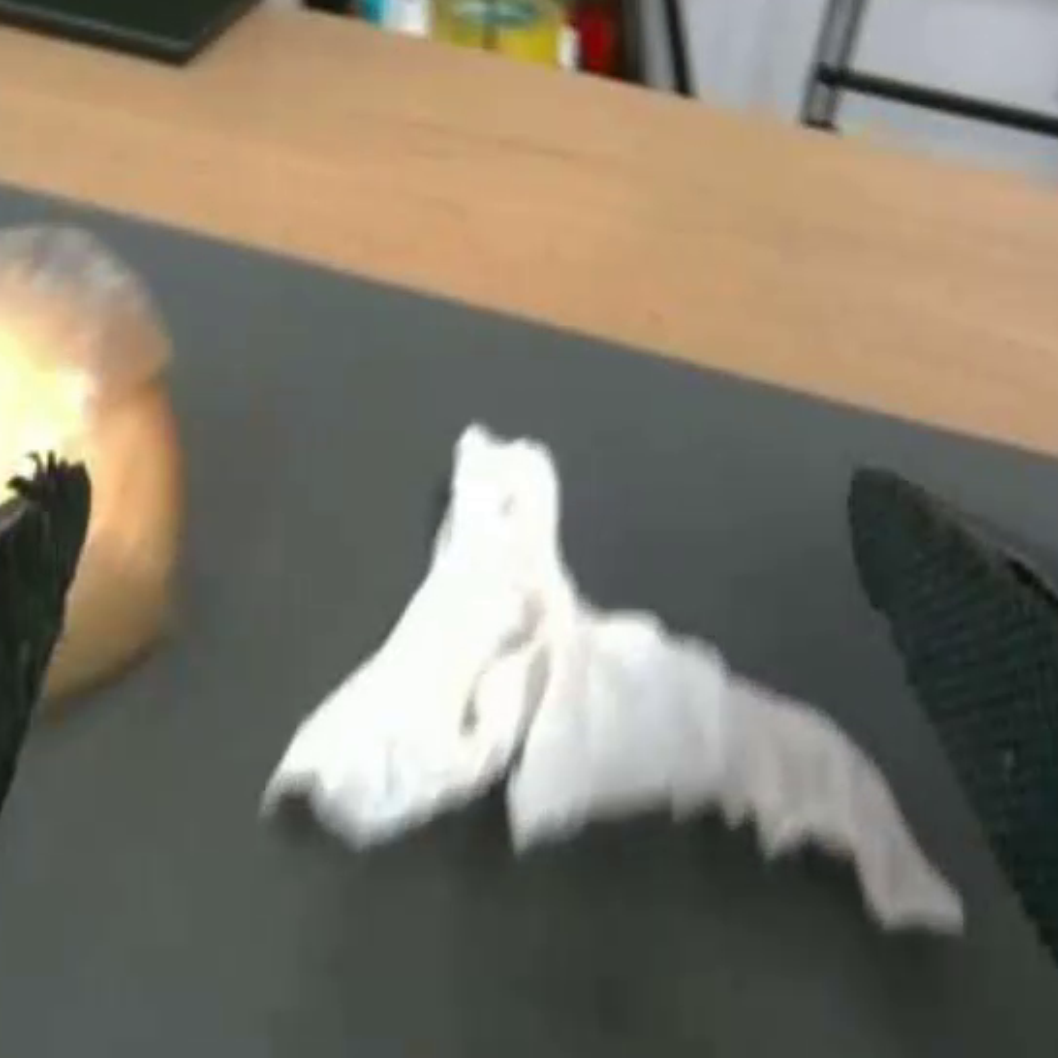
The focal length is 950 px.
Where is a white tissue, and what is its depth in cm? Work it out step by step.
Location: (628, 715)
Opposite edges: (399, 624), (951, 932)
Apparent span = √((951 - 399)² + (932 - 624)²) = 632 px
Real span ≈ 12.4 cm
Depth = focal length × real span / apparent span = 950 × 12.4 / 632 = 18.6 cm
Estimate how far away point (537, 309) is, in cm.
34.9
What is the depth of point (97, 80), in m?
0.464
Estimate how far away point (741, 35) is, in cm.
247.3
